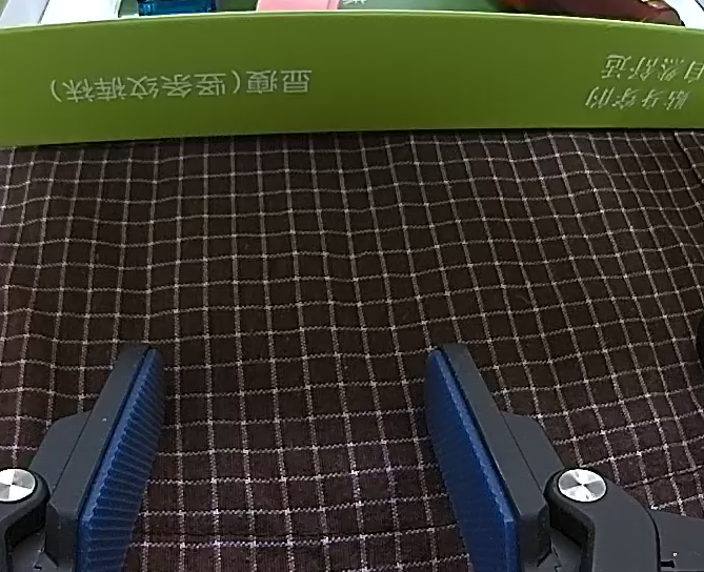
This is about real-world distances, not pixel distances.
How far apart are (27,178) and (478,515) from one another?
12.9cm

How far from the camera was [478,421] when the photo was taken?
0.316 feet

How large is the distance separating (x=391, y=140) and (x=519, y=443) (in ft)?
0.292

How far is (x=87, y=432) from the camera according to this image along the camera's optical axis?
8.7cm

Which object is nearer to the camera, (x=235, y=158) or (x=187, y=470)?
(x=187, y=470)

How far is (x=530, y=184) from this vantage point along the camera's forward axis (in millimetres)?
154

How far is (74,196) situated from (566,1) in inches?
5.40

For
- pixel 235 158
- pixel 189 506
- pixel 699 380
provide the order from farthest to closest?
pixel 235 158
pixel 699 380
pixel 189 506

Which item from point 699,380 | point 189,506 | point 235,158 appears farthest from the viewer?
point 235,158

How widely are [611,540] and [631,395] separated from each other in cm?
6.5

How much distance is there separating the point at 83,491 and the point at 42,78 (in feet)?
0.304

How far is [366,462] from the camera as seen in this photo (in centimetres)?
11.8

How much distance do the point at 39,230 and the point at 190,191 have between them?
0.038m

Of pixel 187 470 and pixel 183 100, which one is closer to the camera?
pixel 187 470

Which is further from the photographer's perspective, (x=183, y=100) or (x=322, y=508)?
(x=183, y=100)

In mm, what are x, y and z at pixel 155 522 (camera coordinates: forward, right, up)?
(108, -34, -44)

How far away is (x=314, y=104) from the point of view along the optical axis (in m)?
0.142

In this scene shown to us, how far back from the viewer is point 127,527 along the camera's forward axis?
0.294ft

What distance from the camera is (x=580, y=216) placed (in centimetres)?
15.2

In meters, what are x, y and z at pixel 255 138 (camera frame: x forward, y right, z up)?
(0.155, -0.024, 0.036)

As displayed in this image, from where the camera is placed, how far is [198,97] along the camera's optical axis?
13.5 cm

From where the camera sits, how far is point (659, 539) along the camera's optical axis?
71 mm

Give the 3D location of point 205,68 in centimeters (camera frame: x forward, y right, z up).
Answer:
(12.8, -3.1, 4.5)
